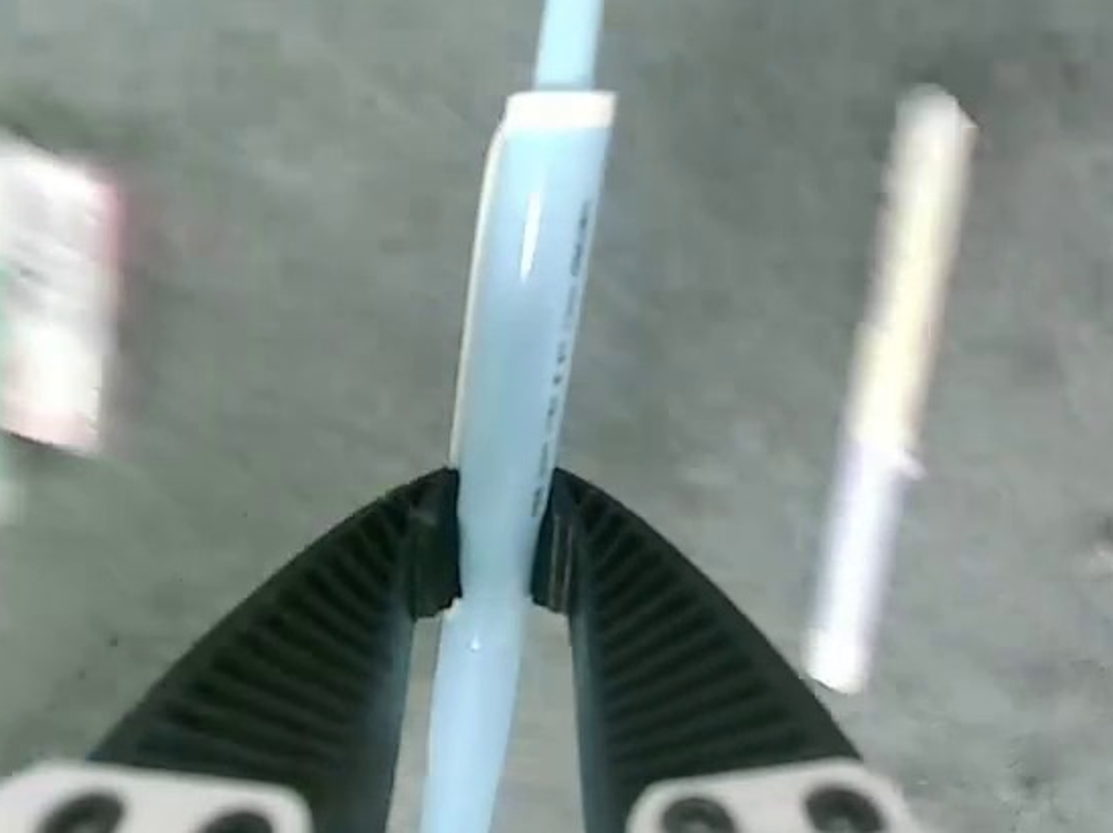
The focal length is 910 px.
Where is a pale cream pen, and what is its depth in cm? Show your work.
Pixel: (884, 396)
Endpoints: (838, 689), (941, 90)
Size in pixels = sqrt((941 - 838)^2 + (689 - 90)^2) = 608 px
Physical size: about 14.9 cm
Distance from the camera = focal length * physical size / size in pixels = 910 * 14.9 / 608 = 22.3 cm
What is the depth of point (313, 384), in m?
0.203
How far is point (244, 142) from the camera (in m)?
0.185
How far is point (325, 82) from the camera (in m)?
0.181
